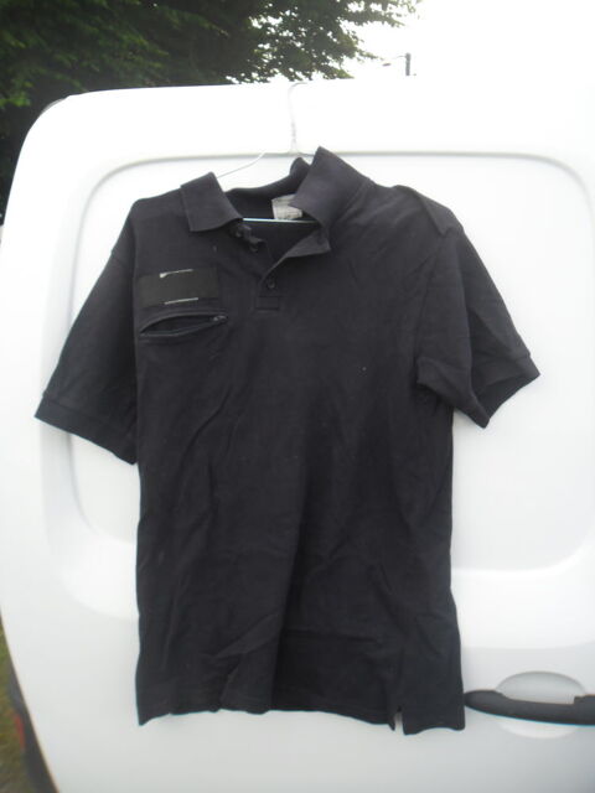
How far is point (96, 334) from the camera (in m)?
0.82
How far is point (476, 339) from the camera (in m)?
0.80
